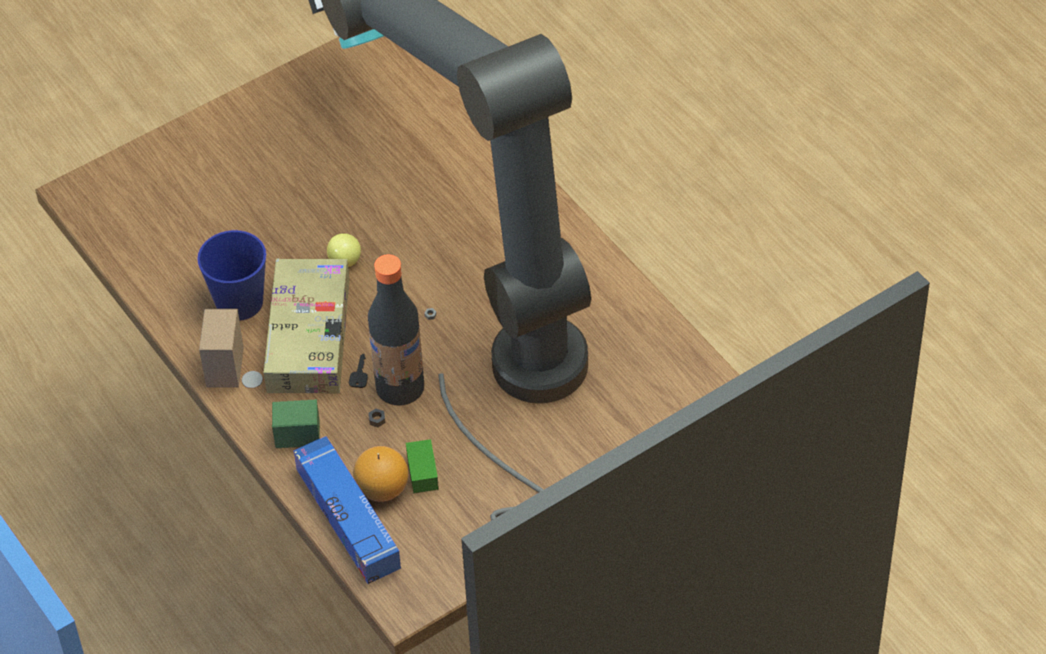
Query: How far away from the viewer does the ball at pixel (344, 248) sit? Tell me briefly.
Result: Depth: 345 cm.
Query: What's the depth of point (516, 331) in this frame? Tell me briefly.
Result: Close to 323 cm.
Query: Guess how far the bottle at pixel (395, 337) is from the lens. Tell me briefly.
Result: The depth is 324 cm.
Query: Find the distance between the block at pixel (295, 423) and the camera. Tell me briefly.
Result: Roughly 328 cm from the viewpoint.
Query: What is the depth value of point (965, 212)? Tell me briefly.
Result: Its depth is about 437 cm.
